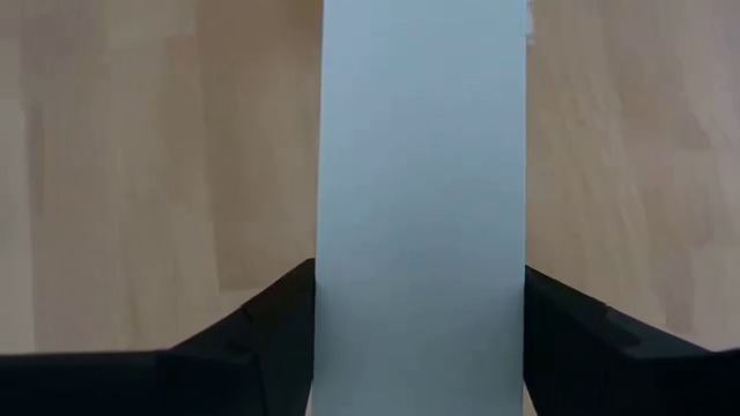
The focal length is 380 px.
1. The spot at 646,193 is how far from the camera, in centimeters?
About 14.7 cm.
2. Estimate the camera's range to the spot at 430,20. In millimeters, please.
About 91 mm.
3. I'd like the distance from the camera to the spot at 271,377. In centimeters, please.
About 6.4 cm.
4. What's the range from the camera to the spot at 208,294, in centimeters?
About 15.7 cm.
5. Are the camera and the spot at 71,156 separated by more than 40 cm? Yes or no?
No.
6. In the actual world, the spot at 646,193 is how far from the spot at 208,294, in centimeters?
About 18.2 cm.
